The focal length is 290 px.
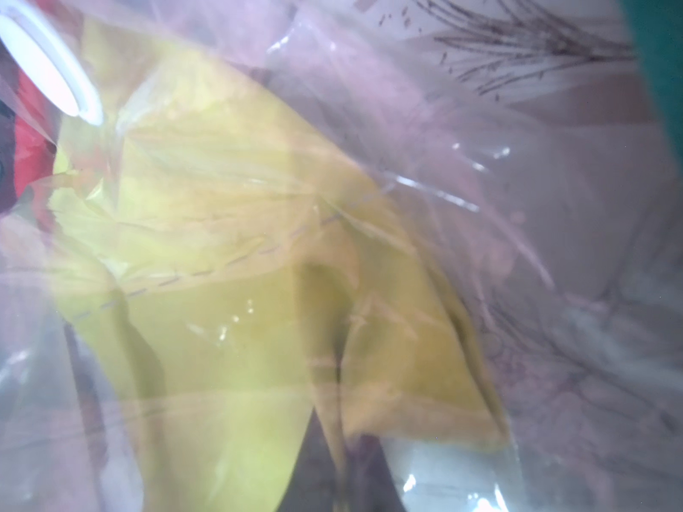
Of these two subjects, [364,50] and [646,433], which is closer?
[646,433]

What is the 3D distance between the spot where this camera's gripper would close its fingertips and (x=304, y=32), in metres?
0.14

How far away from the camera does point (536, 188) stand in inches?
3.09

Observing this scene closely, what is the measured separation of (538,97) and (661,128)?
0.03 metres

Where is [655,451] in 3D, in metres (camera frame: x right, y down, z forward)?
(0.075, 0.043, 0.070)

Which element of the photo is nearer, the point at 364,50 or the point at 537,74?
the point at 537,74

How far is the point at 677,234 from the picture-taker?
2.52 inches

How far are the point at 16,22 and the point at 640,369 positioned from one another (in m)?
0.23

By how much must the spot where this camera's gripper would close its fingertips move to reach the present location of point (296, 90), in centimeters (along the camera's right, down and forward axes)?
(-1.8, -11.2, 2.0)

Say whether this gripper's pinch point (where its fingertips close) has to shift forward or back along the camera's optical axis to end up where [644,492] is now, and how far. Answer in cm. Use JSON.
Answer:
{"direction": "back", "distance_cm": 2.4}

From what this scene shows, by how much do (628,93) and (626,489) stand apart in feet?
0.30

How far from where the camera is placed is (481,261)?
8.9 cm

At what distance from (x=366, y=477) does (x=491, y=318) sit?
55mm

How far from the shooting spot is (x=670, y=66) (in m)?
0.06

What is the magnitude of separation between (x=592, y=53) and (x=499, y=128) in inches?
0.93

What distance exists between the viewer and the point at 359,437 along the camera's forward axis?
0.08 meters

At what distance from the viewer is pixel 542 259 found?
79 mm

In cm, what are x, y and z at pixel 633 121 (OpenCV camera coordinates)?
(6.8, -2.9, 6.7)

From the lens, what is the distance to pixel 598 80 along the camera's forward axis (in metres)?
0.07

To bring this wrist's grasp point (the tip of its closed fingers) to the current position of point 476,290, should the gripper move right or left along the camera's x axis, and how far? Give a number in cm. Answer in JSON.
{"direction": "right", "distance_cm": 4.2}

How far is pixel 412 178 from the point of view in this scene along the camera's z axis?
9.8cm

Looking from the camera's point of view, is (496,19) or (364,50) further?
(364,50)

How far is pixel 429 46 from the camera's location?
9.1 cm

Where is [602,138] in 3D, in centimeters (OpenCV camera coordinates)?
(6.4, -2.7, 7.0)
